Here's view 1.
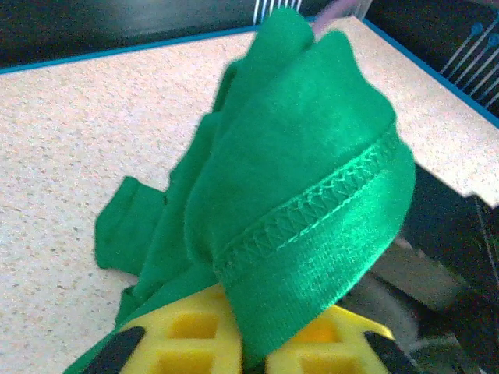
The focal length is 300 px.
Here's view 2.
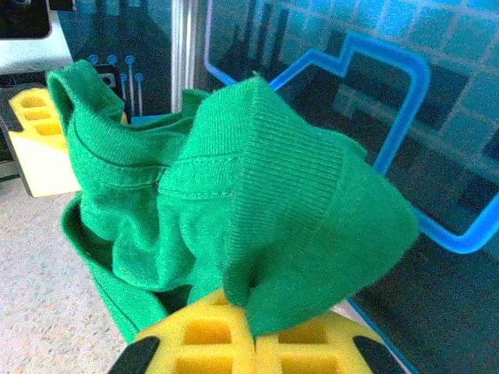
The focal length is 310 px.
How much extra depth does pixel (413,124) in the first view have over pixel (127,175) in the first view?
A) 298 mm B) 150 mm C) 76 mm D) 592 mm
B
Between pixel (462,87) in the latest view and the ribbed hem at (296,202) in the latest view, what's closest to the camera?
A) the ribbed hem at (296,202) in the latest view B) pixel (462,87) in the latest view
A
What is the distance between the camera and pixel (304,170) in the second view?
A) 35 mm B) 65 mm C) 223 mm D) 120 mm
B
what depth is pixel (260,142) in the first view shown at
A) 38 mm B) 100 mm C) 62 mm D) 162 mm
C
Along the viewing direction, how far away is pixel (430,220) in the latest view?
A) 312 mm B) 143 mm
A
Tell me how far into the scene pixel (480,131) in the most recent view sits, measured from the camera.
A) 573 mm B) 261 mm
B
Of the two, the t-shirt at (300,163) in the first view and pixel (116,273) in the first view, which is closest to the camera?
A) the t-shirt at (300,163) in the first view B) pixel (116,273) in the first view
A
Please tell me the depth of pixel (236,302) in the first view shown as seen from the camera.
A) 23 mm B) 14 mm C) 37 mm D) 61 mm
D
